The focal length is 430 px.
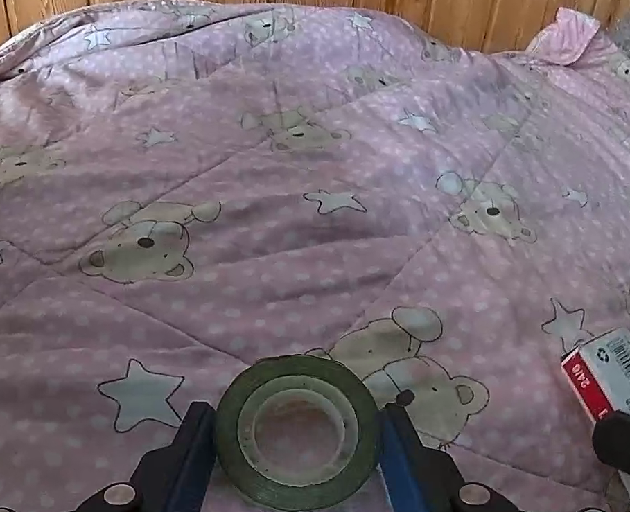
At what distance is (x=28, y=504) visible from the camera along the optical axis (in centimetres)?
9.3

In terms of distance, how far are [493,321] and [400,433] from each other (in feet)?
0.28

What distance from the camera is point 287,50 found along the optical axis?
35.6 cm

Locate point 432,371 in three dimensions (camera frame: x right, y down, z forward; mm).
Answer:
(43, 41, 147)

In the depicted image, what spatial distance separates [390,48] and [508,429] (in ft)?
1.21

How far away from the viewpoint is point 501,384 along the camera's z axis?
14.5 cm

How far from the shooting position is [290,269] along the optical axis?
176mm

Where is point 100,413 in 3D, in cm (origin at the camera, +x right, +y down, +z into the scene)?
(-7.0, 5.0, 12.0)

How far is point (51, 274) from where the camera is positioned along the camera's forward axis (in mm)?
162

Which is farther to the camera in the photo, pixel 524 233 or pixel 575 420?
pixel 524 233

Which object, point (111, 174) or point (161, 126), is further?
point (161, 126)

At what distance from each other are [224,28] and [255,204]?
0.25 meters

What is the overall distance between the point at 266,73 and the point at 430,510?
13.18 inches

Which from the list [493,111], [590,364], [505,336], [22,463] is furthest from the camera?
[493,111]

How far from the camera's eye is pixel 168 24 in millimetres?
346

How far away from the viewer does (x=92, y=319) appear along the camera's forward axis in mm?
148

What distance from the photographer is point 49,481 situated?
100 millimetres

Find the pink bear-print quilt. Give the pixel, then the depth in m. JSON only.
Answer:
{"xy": [296, 221], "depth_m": 0.197}
